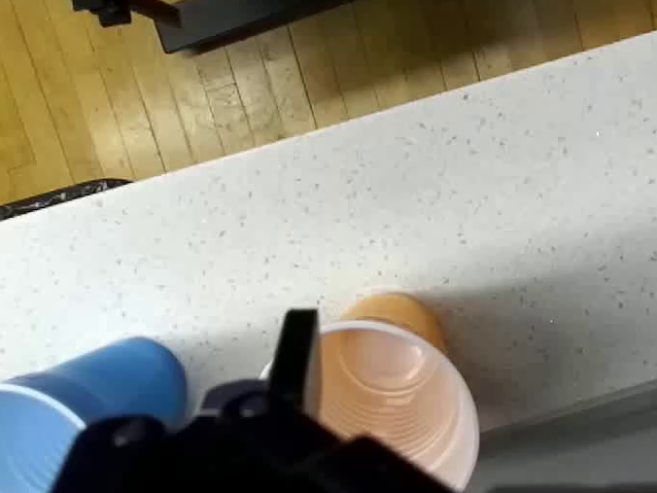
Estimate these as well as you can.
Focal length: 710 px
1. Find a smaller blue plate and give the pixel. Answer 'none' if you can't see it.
none
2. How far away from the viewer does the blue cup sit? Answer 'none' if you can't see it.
About 36.2 centimeters.
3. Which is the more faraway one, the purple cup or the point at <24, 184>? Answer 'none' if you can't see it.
none
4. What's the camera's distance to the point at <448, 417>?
About 32.0 centimeters.
